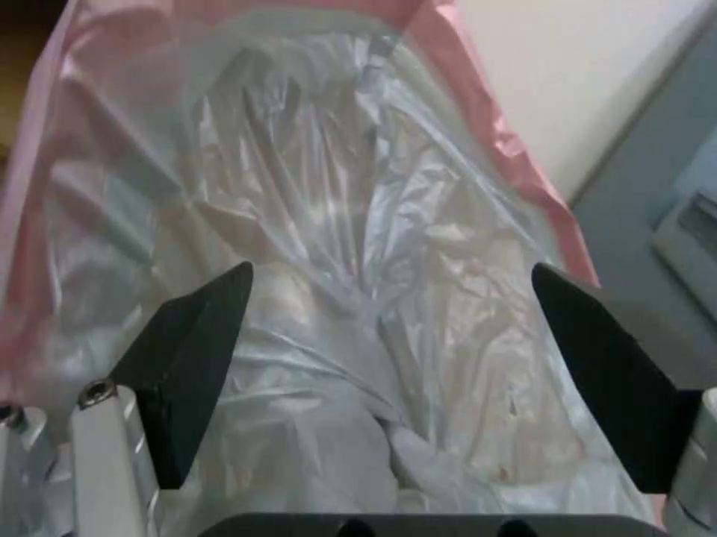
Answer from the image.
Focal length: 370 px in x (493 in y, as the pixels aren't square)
Tell me the distance from the viewpoint to the spot at (544, 83). Report lengths in cm. 82.7 centimetres
Between the spot at (595, 112) and the spot at (530, 100), what's the distance (cm)? 20.0 centimetres
What is the distance between the camera and the spot at (640, 93) (cm)? 90.1 centimetres
